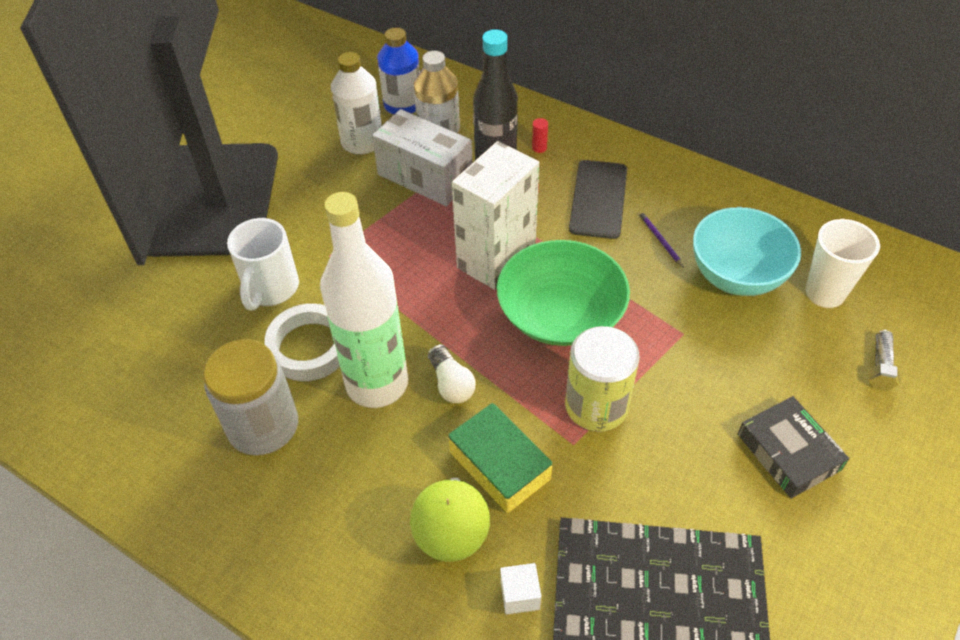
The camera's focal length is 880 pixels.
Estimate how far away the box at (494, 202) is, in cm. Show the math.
Real span ≈ 18.4 cm
Endpoints: (490, 286), (497, 142)
Span in pixels = √((497 - 490)² + (286 - 142)²) = 144 px
Distance from the camera = focal length · real span / span in pixels = 880 · 18.4 / 144 = 112.4 cm
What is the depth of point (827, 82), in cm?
128.0
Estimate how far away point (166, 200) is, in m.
1.255
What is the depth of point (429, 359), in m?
1.062
